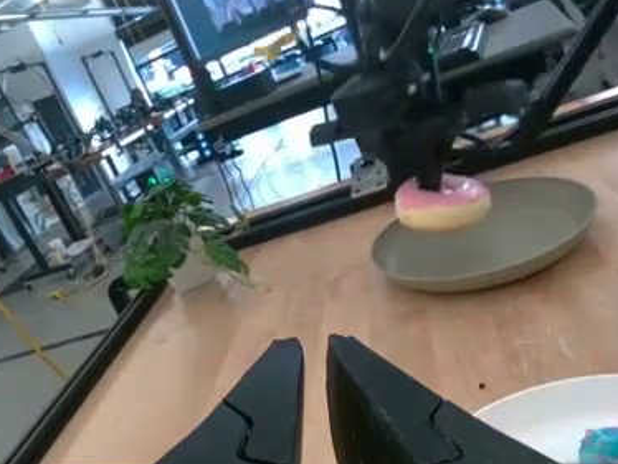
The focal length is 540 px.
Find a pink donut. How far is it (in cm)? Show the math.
Pixel: (450, 208)
Endpoints: (395, 203), (489, 203)
Size in the image = 489 - 395 = 94 px
Actual size: about 7.7 cm
Depth = focal length * actual size / size in the image = 540 * 7.7 / 94 = 44.2 cm
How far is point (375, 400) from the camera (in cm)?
7.5
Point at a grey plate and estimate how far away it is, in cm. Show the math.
Pixel: (476, 258)
Endpoints: (388, 276), (593, 197)
Size in the image = sqrt((593 - 388)^2 + (276 - 197)^2) = 220 px
Actual size: about 18.4 cm
Depth = focal length * actual size / size in the image = 540 * 18.4 / 220 = 45.2 cm
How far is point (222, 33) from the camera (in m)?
1.138
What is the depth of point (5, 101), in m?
4.282
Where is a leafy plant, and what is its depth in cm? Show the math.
Pixel: (172, 227)
Endpoints: (126, 239), (229, 225)
Size in the image = sqrt((229 - 126)^2 + (239 - 225)^2) = 104 px
Actual size: about 12.8 cm
Depth = focal length * actual size / size in the image = 540 * 12.8 / 104 = 66.5 cm
